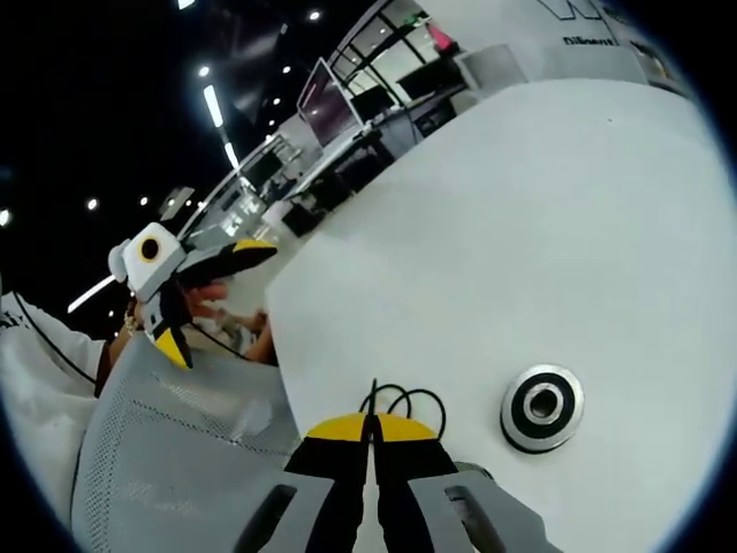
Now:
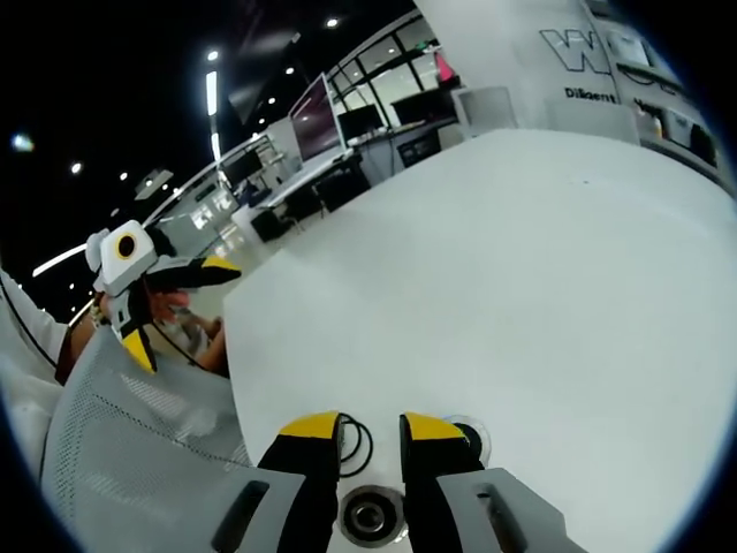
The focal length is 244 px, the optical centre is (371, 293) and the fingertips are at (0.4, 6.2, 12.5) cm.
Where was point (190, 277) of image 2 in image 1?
[223, 266]
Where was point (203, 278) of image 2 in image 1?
[236, 264]
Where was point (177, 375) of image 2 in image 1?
[221, 368]
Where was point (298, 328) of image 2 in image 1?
[346, 303]
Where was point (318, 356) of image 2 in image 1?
[370, 328]
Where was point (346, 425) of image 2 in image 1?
[409, 395]
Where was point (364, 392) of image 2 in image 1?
[425, 358]
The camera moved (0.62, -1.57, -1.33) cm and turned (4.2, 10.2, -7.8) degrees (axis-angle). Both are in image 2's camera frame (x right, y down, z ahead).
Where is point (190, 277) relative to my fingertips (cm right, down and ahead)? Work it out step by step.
Same point in image 1: (223, 266)
Lens distortion: too large to triangulate
Depth by eye ≈ 20.9 cm
Right of the camera ≈ -19.4 cm
Down from the camera ≈ -1.8 cm
From the fingertips = (right, down, depth) - fingertips = (-19.4, -1.8, 20.9) - (0.4, 6.2, 12.5) = (-19.8, -8.0, 8.4) cm
Is that point where the fingertips would close? no
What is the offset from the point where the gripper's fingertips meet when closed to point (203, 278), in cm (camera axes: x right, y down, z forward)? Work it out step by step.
Same point in image 1: (236, 264)
Lens distortion: too large to triangulate
Depth by eye ≈ 21.2 cm
Right of the camera ≈ -17.7 cm
Down from the camera ≈ -1.6 cm
From the fingertips = (right, down, depth) - fingertips = (-17.7, -1.6, 21.2) - (0.4, 6.2, 12.5) = (-18.1, -7.8, 8.7) cm
Is that point where the fingertips would close? no
